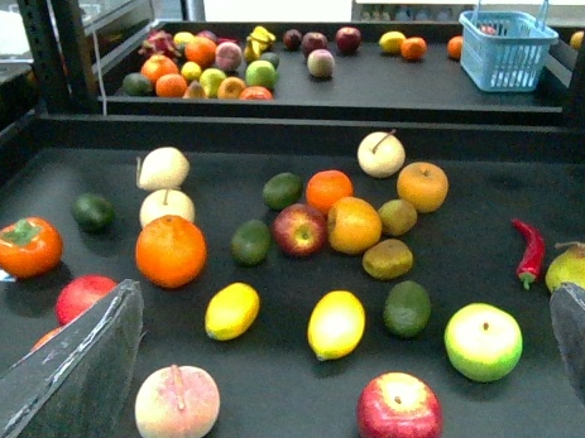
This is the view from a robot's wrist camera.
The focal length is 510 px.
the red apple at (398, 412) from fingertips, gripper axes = 8.2 cm right, 35.1 cm down, 22.7 cm forward
